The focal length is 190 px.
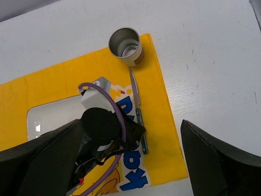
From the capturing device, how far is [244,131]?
15.98 inches

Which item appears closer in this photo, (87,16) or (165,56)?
(165,56)

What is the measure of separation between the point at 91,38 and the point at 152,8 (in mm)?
199

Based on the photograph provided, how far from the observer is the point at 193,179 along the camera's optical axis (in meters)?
0.12

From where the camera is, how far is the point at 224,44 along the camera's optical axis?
45.4 cm

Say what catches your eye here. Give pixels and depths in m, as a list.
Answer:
- steel cup (125, 45): 0.499 m
- white plate (49, 118): 0.556 m
- white counter (214, 59): 0.454 m

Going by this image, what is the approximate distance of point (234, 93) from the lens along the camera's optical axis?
16.81 inches

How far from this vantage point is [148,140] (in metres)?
0.46

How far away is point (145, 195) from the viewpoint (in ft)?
1.45

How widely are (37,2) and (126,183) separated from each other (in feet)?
2.09

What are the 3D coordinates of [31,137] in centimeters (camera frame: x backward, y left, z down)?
(-55.9, 29.5, 11.8)

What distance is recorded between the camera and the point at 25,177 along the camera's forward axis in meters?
0.08

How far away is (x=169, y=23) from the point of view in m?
0.51

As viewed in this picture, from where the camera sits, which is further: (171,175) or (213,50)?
(213,50)

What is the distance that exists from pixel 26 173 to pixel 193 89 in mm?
431

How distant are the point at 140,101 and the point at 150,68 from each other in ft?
0.30

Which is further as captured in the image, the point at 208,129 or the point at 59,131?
the point at 208,129

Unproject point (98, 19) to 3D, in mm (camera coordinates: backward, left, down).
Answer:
(-573, 98, -237)
